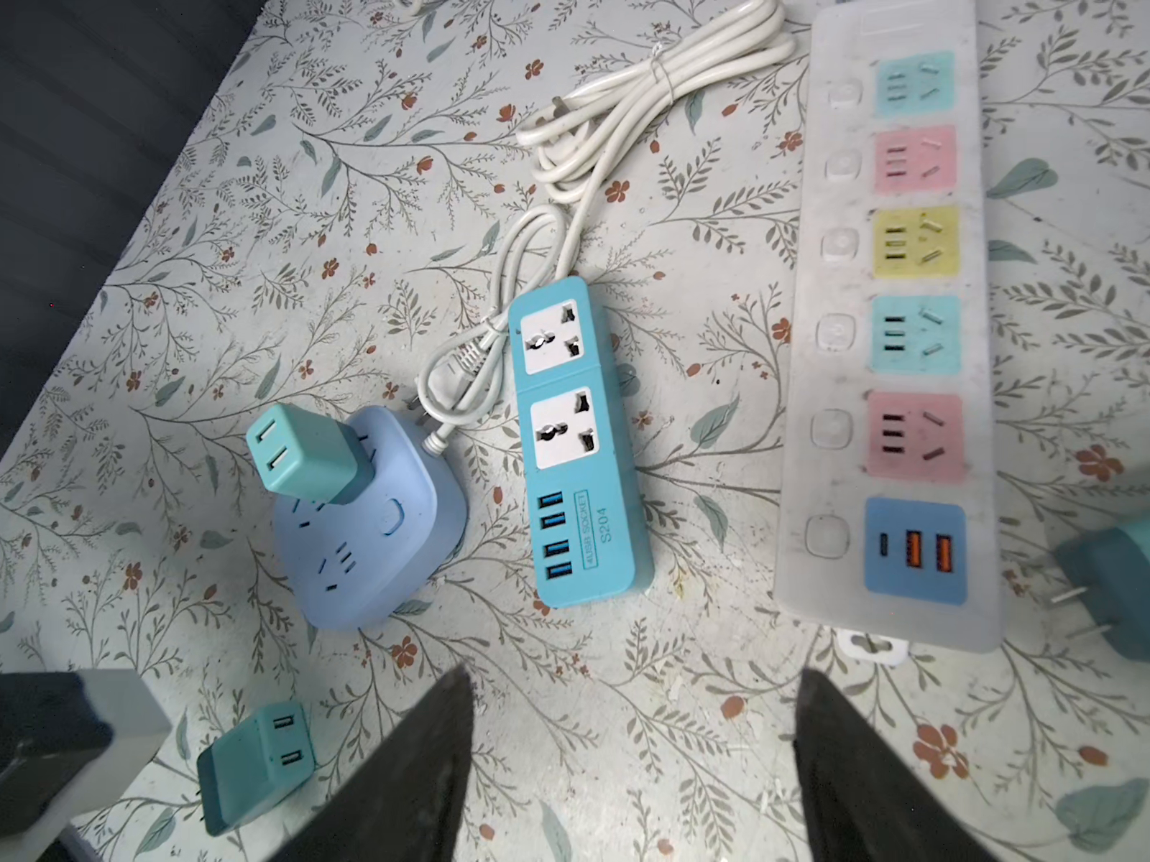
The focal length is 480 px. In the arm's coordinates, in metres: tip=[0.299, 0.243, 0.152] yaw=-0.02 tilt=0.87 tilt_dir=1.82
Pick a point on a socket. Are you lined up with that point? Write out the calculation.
Socket: at (911, 420)
Where the gripper would land if it went straight down: (720, 648)
Error right in the picture ≈ 0.086 m
Error up in the picture ≈ 0.083 m
Picture right, in the arm's axes = (cos(yaw), sin(yaw)) = (cos(-0.02), sin(-0.02)) = (1.000, -0.020)
Picture up, in the arm's axes = (-sin(yaw), cos(yaw)) = (0.020, 1.000)
Move = error right * picture right + error up * picture up = 0.086 * (1.000, -0.020) + 0.083 * (0.020, 1.000) = (0.088, 0.081) m
Target = tip + move = (0.299, 0.243) + (0.088, 0.081) = (0.387, 0.324) m
Length of the move = sqrt(0.088^2 + 0.081^2) = 0.120 m
Lined up (within 0.02 m)? 0.120 >= 0.02, so no
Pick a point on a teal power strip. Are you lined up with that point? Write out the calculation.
Teal power strip: at (589, 536)
Where the gripper would land if it went straight down: (720, 648)
Error right in the picture ≈ -0.053 m
Error up in the picture ≈ 0.046 m
Picture right, in the arm's axes = (cos(yaw), sin(yaw)) = (cos(-0.02), sin(-0.02)) = (1.000, -0.020)
Picture up, in the arm's axes = (-sin(yaw), cos(yaw)) = (0.020, 1.000)
Move = error right * picture right + error up * picture up = -0.053 * (1.000, -0.020) + 0.046 * (0.020, 1.000) = (-0.052, 0.047) m
Target = tip + move = (0.299, 0.243) + (-0.052, 0.047) = (0.247, 0.290) m
Length of the move = sqrt((-0.052)^2 + 0.047^2) = 0.070 m
Lined up (within 0.02 m)? 0.070 >= 0.02, so no
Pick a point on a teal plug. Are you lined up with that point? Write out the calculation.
Teal plug: at (259, 761)
Where the gripper would land if it went straight down: (720, 648)
Error right in the picture ≈ -0.235 m
Error up in the picture ≈ -0.051 m
Picture right, in the arm's axes = (cos(yaw), sin(yaw)) = (cos(-0.02), sin(-0.02)) = (1.000, -0.020)
Picture up, in the arm's axes = (-sin(yaw), cos(yaw)) = (0.020, 1.000)
Move = error right * picture right + error up * picture up = -0.235 * (1.000, -0.020) + (-0.051) * (0.020, 1.000) = (-0.236, -0.046) m
Target = tip + move = (0.299, 0.243) + (-0.236, -0.046) = (0.063, 0.197) m
Length of the move = sqrt((-0.236)^2 + (-0.046)^2) = 0.240 m
Lined up (within 0.02 m)? 0.240 >= 0.02, so no
